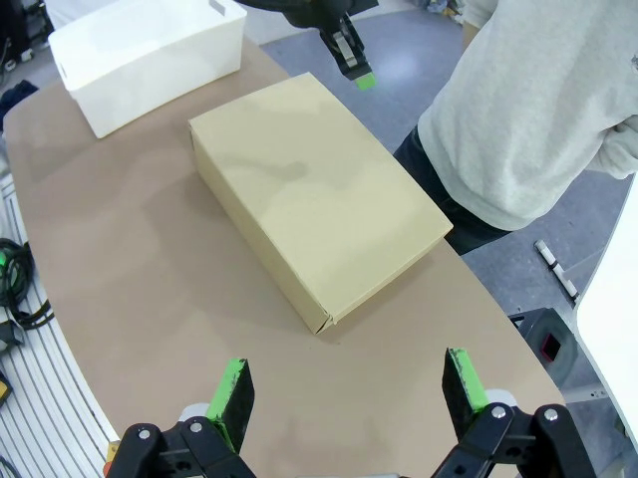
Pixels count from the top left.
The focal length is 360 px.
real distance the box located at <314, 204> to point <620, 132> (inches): 20
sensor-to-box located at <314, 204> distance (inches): 17
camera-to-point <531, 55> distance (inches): 17
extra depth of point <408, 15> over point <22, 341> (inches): 83
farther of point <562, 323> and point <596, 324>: point <562, 323>
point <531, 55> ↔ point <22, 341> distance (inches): 40
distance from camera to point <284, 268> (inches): 17
